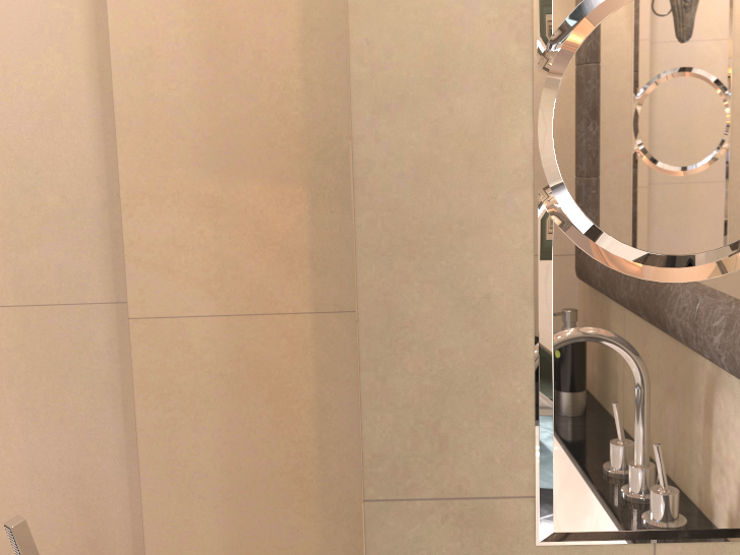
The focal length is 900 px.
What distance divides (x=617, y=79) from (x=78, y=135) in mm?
1132

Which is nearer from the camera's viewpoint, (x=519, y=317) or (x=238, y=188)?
(x=519, y=317)

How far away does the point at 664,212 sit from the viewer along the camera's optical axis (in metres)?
0.67

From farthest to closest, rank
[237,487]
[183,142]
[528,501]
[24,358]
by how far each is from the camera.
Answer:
[24,358] > [237,487] > [183,142] > [528,501]

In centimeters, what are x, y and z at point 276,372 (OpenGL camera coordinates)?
(-15, -16, -147)

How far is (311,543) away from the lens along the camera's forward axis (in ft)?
4.98

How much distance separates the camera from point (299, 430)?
4.88 feet

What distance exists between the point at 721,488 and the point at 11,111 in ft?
4.27

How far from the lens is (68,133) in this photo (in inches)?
61.0

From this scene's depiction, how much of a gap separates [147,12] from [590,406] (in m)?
0.99

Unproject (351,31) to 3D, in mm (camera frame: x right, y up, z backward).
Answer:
(-14, 179, -651)

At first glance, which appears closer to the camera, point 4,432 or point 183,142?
point 183,142

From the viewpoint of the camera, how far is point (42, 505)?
5.43 ft

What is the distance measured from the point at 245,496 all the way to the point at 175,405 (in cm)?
19

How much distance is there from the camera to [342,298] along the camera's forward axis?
145 cm

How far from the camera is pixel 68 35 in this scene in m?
1.52

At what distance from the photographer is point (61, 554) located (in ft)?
5.48

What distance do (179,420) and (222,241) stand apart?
308 millimetres

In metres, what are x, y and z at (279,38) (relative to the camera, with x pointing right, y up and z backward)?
(-0.14, 0.37, -1.39)

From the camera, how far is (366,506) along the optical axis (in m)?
0.71

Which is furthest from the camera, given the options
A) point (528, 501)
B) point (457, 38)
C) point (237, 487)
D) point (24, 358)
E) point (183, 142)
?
point (24, 358)

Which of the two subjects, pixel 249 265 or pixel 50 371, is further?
pixel 50 371

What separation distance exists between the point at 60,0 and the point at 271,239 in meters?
0.56
